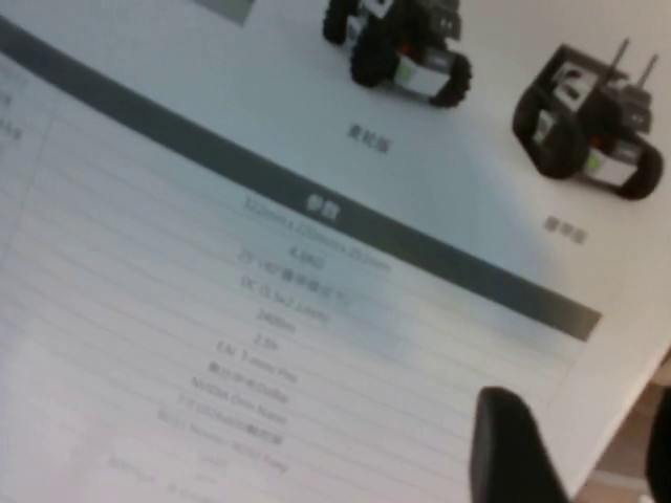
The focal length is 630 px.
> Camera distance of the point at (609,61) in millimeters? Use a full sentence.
Looking through the camera, the point at (609,61) is about 124 millimetres away.
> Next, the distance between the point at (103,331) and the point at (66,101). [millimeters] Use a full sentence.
The segment joining the point at (103,331) and the point at (66,101) has a length of 52 millimetres.
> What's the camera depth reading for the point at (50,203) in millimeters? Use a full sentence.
Relative to the camera, the point at (50,203) sits at a depth of 143 millimetres.
